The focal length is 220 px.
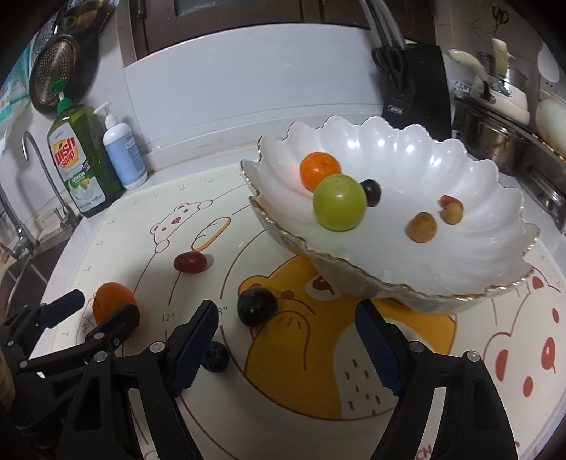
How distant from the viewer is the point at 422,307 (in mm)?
97

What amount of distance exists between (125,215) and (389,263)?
370 millimetres

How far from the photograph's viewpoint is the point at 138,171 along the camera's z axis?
336 mm

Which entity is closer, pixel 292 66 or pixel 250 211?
pixel 250 211

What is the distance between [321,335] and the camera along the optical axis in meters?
0.14

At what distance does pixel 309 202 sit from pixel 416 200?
129 mm

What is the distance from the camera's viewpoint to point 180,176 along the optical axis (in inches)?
13.54

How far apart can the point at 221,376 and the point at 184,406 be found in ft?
0.12

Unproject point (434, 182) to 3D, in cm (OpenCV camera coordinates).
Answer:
(19.5, -8.0, 23.1)

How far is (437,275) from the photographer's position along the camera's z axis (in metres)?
0.15

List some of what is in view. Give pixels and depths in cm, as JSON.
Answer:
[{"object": "dark grape", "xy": [256, 306], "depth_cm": 13.8}, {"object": "white scalloped bowl", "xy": [460, 198], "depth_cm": 20.1}, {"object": "green grape", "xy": [340, 203], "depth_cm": 17.1}]

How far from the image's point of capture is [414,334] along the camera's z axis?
12.8 cm

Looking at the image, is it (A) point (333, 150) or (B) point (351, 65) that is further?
(B) point (351, 65)

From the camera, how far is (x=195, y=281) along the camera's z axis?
18.2 cm

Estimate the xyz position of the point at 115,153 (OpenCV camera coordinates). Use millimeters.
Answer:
(-313, -165, 285)

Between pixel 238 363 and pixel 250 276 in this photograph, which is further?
pixel 250 276

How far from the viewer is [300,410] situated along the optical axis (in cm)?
10.4

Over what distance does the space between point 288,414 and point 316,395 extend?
0.02m
